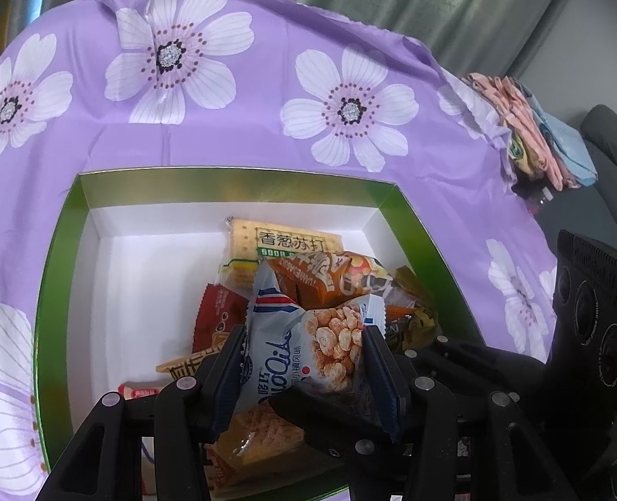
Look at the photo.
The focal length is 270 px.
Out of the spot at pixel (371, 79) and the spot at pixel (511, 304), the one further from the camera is the spot at pixel (371, 79).
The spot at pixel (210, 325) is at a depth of 15.9 cm.
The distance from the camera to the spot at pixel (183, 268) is 19.3 cm.
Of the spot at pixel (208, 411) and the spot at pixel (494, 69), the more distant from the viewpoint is the spot at pixel (494, 69).
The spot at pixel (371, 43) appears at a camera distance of 32.7 cm.
